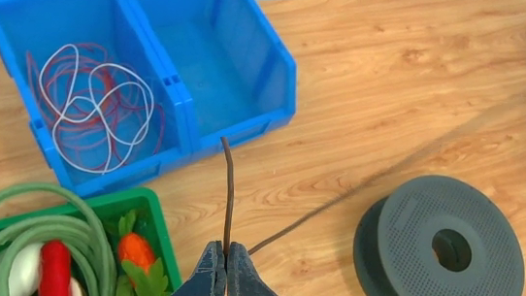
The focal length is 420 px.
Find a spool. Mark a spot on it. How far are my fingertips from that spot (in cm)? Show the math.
Where the fingertips would meet: at (225, 252), depth ≈ 14.9 cm
Spool: at (412, 228), depth ≈ 51.0 cm
Ahead = object depth − fingertip depth = 51.0 − 14.9 = 36.1 cm
Right of the fingertips ≈ 22.5 cm
Down from the fingertips ≈ 1.4 cm
Distance = √(ahead² + right² + down²) = √(36.1² + 22.5² + 1.4²) = 42.6 cm
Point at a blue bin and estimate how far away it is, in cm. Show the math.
Location: (237, 127)
Opposite edges: (24, 105), (262, 10)
Size in the image = √((262 − 24)² + (105 − 10)²) = 256 px
Real size ≈ 30.2 cm
Distance from the camera = focal length × real size ÷ size in the image = 420 × 30.2 ÷ 256 = 49.5 cm
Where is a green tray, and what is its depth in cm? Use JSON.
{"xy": [152, 204], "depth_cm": 46.4}
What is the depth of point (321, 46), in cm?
67.3
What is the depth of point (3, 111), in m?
0.536
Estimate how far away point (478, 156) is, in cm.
65.4
